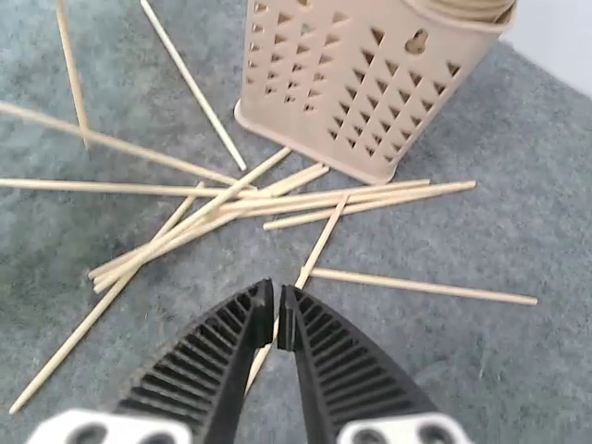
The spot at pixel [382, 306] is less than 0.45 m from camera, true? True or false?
true

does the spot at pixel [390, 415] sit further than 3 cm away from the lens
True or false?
true

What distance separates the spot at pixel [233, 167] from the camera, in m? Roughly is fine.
about 0.34 m

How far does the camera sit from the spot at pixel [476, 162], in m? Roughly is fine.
about 0.39 m

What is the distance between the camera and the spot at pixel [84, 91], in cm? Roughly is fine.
about 34 cm

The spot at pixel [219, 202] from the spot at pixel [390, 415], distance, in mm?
about 265 mm

